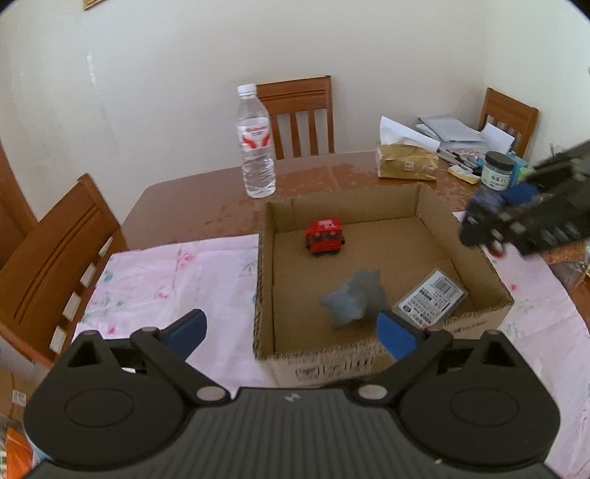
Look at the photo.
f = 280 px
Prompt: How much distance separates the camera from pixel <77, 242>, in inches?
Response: The camera is 17.3 in from pixel <77, 242>.

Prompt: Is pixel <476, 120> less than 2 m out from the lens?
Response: yes

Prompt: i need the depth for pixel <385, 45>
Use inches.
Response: It's about 37.9 in away.

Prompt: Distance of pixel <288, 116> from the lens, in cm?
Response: Somewhere near 113.1 cm.

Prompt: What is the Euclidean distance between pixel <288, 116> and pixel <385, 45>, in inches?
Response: That's roughly 23.4 in.

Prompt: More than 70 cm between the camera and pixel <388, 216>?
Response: no

